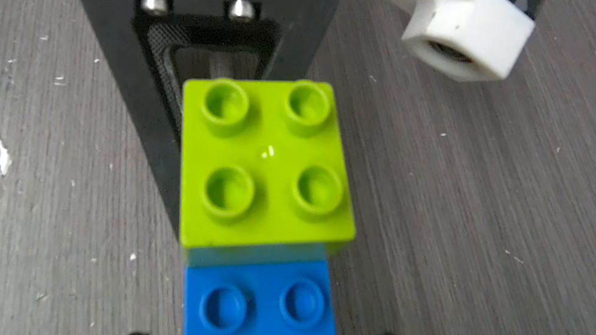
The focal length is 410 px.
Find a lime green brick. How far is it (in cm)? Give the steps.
Location: (265, 206)
Endpoints: (181, 172), (346, 172)
Apparent size = 346 − 181 = 165 px
Actual size ≈ 3.1 cm
Distance = focal length × actual size ÷ apparent size = 410 × 3.1 ÷ 165 = 7.7 cm
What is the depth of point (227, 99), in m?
0.080
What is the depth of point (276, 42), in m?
0.109
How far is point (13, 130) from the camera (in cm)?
16.8
